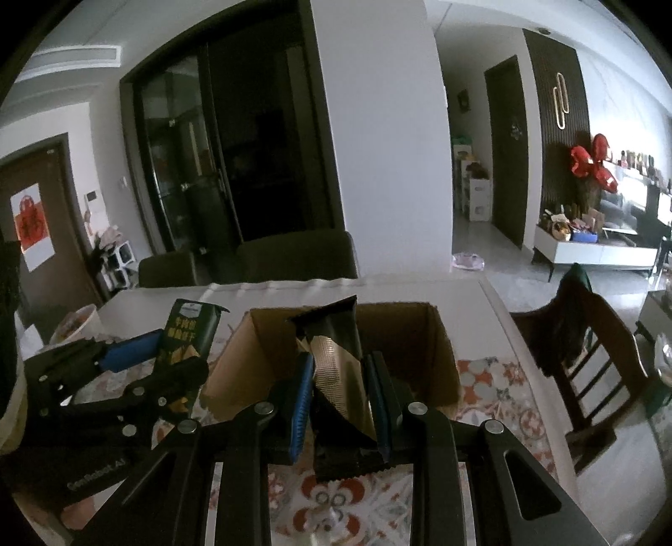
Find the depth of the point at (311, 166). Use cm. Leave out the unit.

136.1

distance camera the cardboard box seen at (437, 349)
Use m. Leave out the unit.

0.263

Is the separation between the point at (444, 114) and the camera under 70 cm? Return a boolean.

false

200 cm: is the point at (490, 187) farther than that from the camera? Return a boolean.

true

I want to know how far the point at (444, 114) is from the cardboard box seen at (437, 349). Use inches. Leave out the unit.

49.6

